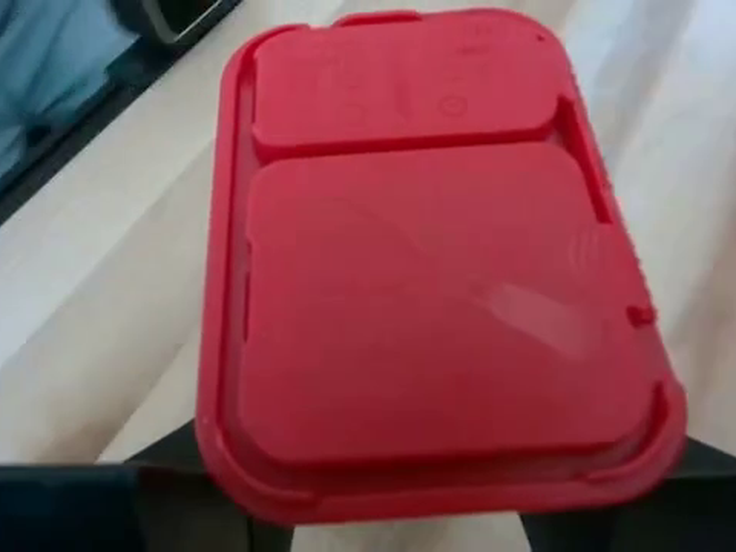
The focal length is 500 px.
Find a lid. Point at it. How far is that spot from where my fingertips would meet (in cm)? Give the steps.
Where the fingertips would meet: pixel (395, 365), depth ≈ 10.9 cm
Lid: pixel (238, 483), depth ≈ 5.4 cm
Forward = object depth − fingertip depth = 5.4 − 10.9 = -5.5 cm
Right of the fingertips ≈ -2.2 cm
Down from the fingertips ≈ 0.4 cm
Distance = √(forward² + right² + down²) = √((-5.5)² + (-2.2)² + 0.4²) = 5.9 cm
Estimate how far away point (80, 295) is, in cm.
16.9
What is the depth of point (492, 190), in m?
0.06
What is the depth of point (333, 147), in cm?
6.4
